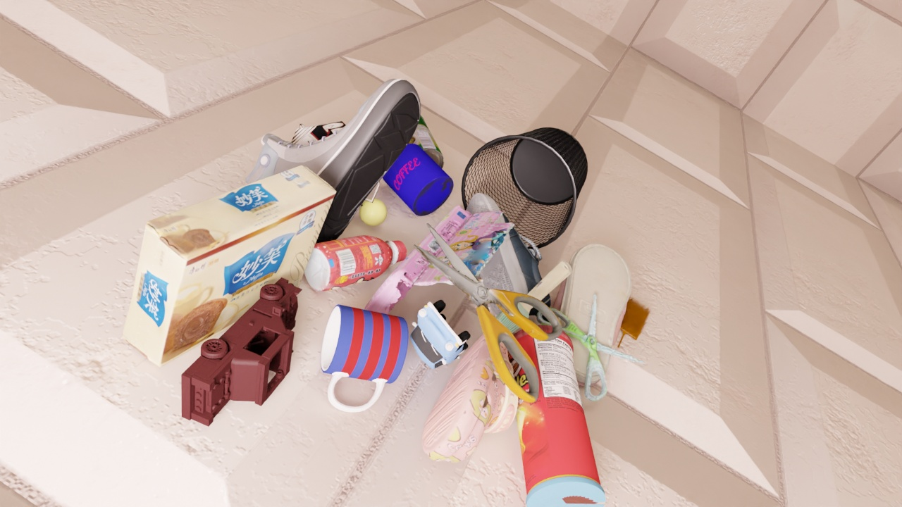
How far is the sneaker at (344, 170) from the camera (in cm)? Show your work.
Opposite edges: (419, 99), (317, 240)
Actual size across the view ≈ 21.8 cm
Apparent size = √((419 - 317)² + (240 - 99)²) = 174 px
Focal length ≈ 650 px
Depth = focal length × actual size / apparent size = 650 × 21.8 / 174 = 81.4 cm
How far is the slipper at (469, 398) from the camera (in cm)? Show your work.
Opposite edges: (485, 340), (423, 451)
Actual size across the view ≈ 14.1 cm
Apparent size = √((485 - 423)² + (451 - 340)²) = 127 px
Depth = focal length × actual size / apparent size = 650 × 14.1 / 127 = 72.2 cm
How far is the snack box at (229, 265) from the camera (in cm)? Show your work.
Opposite edges: (128, 309), (335, 192)
Actual size across the view ≈ 24.5 cm
Apparent size = √((335 - 128)² + (309 - 192)²) = 238 px
Depth = focal length × actual size / apparent size = 650 × 24.5 / 238 = 66.9 cm
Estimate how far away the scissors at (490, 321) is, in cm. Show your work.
Opposite edges: (428, 225), (538, 396)
Actual size across the view ≈ 22.6 cm
Apparent size = √((538 - 428)² + (396 - 225)²) = 203 px
Depth = focal length × actual size / apparent size = 650 × 22.6 / 203 = 72.4 cm
